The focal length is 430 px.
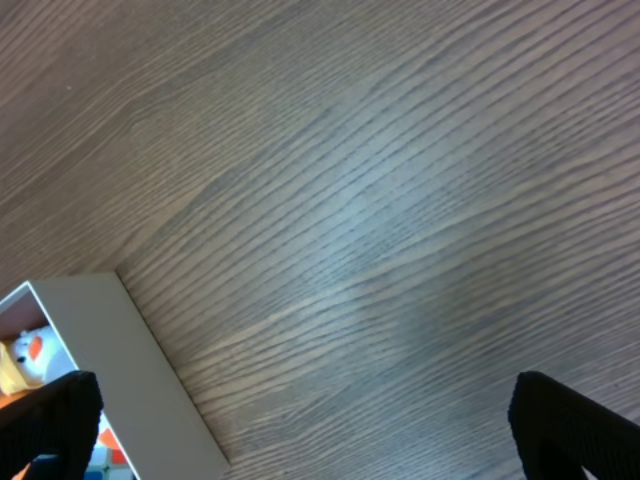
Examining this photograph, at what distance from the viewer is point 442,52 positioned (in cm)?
31.7

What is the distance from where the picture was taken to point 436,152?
31.7cm

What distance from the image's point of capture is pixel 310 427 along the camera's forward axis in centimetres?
33.4

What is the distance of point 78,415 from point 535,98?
0.324 meters

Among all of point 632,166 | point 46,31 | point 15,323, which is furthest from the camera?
point 46,31

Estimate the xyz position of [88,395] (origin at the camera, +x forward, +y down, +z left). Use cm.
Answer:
(9.0, 3.3, 4.9)

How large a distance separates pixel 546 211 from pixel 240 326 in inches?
9.45

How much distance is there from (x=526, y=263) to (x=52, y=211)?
398 millimetres

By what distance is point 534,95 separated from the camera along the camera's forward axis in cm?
30.4

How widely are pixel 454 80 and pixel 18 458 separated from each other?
12.75 inches

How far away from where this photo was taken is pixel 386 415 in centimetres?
32.3

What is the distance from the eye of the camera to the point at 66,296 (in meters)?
0.313

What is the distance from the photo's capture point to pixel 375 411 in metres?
0.325

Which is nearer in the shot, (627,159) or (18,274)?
(627,159)

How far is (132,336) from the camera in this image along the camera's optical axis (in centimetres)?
34.9

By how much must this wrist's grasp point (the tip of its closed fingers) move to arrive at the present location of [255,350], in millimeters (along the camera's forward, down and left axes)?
(249, 53, 47)

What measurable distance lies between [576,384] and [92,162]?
1.374ft

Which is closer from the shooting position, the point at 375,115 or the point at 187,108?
the point at 375,115

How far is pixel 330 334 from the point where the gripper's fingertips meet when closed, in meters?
0.240

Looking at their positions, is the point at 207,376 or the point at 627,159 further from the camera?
the point at 207,376

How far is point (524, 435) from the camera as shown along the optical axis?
92mm

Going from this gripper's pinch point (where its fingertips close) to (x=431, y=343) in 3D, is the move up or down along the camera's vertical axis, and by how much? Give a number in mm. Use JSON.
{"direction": "down", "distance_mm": 40}

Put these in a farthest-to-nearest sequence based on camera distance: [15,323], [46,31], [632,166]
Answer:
[46,31] > [15,323] > [632,166]

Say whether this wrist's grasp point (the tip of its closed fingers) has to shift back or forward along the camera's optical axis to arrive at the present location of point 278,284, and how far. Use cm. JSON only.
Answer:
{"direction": "forward", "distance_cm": 24.6}

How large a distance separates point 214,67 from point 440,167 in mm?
200

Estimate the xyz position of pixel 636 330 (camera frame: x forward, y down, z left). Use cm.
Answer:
(29.1, 5.9, -20.7)

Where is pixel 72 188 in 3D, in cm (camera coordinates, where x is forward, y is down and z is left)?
(38.0, -4.7, 22.5)
